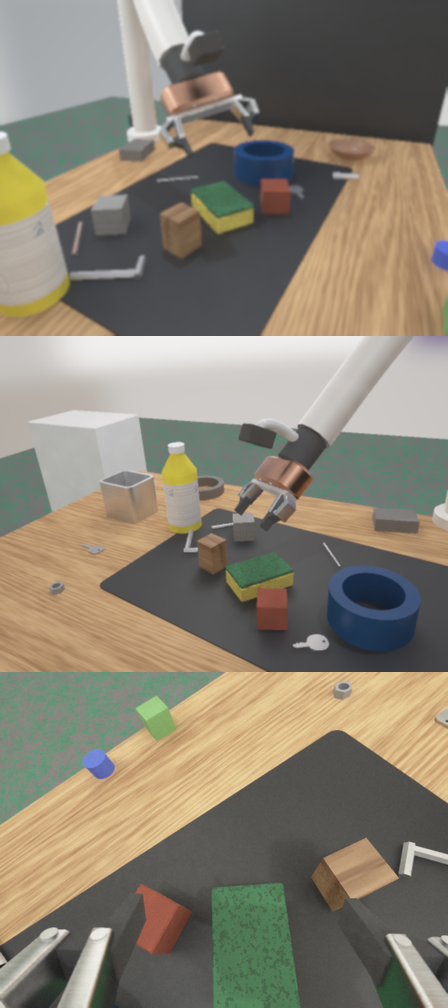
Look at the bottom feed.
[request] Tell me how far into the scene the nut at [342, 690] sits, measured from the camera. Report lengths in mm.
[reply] 291mm.
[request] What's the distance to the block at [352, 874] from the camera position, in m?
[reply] 0.159m.
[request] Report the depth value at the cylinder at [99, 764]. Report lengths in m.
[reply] 0.290m.
